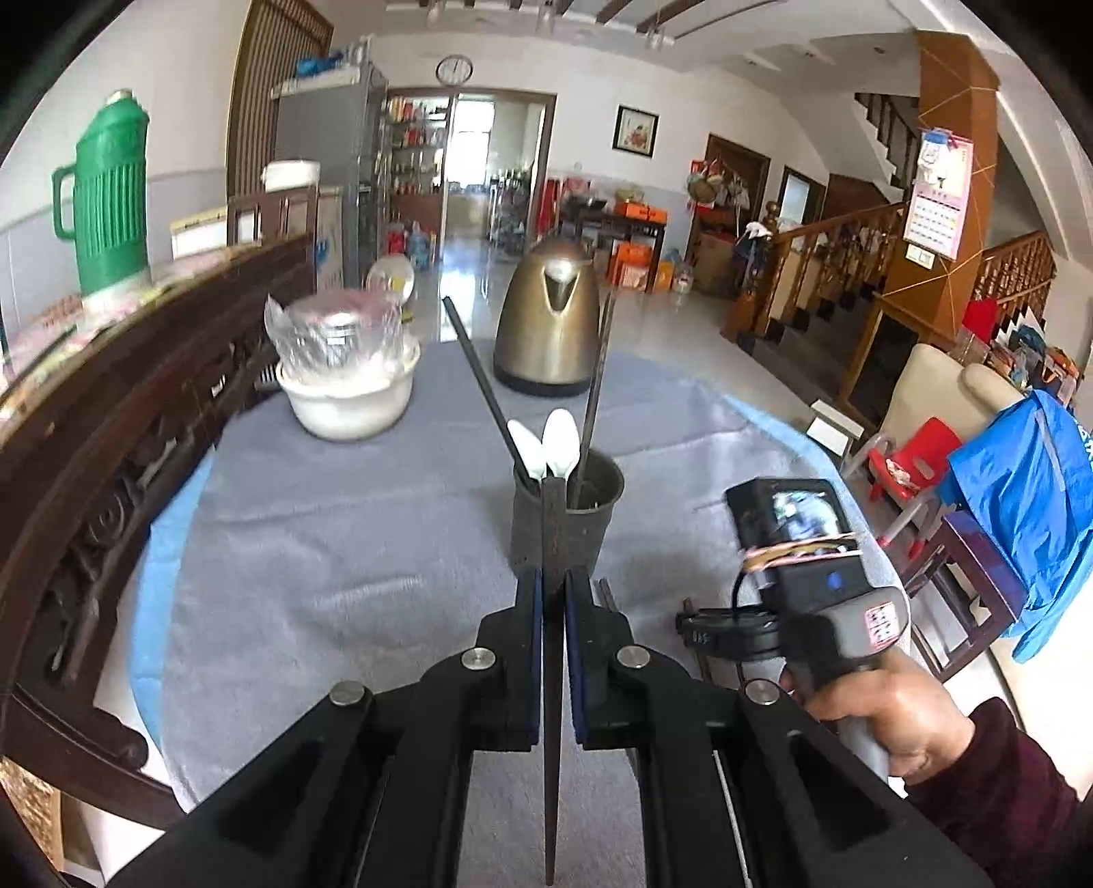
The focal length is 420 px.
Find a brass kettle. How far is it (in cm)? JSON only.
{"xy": [546, 320], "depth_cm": 53.6}
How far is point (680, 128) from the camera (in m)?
3.35
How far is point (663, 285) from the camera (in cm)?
408.7
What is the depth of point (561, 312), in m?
0.53
